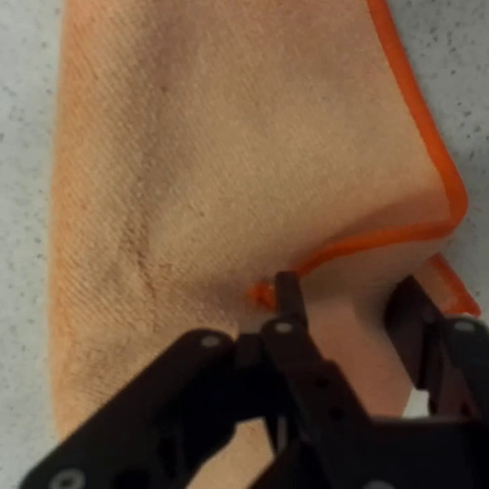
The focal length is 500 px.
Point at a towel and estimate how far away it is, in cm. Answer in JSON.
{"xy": [253, 165], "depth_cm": 16.5}
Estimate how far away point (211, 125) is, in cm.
15.7
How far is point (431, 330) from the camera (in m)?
0.133
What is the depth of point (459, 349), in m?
0.115
